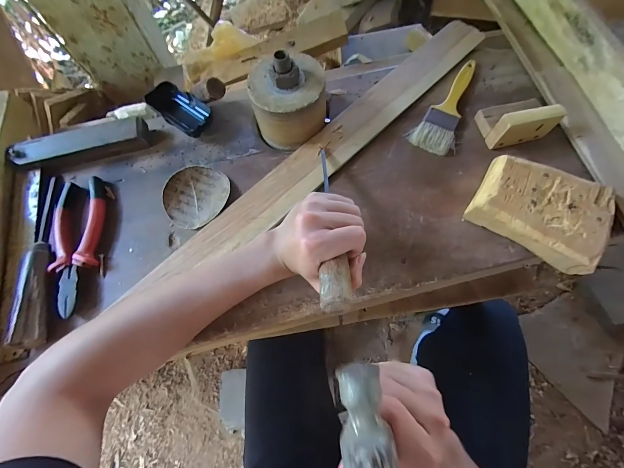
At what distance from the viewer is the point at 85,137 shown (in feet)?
1.395

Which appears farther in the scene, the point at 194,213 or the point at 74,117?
the point at 74,117

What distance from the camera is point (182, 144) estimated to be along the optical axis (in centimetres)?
42.8

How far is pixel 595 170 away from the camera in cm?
35.9

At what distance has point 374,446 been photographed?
6.62 inches

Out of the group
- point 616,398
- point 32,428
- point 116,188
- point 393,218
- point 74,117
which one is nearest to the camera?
point 32,428

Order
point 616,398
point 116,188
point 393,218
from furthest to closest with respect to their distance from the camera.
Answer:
point 616,398, point 116,188, point 393,218

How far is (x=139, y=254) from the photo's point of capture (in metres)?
0.370

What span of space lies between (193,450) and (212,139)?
1025 mm

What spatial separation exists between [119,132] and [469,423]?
68.1 centimetres

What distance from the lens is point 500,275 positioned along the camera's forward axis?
0.414 meters

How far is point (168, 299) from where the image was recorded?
293 millimetres

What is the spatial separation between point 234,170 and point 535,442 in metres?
1.149

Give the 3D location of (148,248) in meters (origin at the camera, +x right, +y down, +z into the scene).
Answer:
(-0.211, 0.018, 0.372)

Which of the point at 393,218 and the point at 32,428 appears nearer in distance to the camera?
the point at 32,428

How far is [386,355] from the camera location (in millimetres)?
1001

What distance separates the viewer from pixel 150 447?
3.165 ft

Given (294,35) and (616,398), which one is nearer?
(294,35)

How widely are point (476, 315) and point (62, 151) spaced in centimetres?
69.2

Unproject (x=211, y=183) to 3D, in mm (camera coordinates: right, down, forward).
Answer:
(-139, -70, 401)

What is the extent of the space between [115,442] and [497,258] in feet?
4.325

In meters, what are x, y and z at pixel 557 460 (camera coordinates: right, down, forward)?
(0.718, 0.660, 0.841)

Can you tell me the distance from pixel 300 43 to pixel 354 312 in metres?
0.491
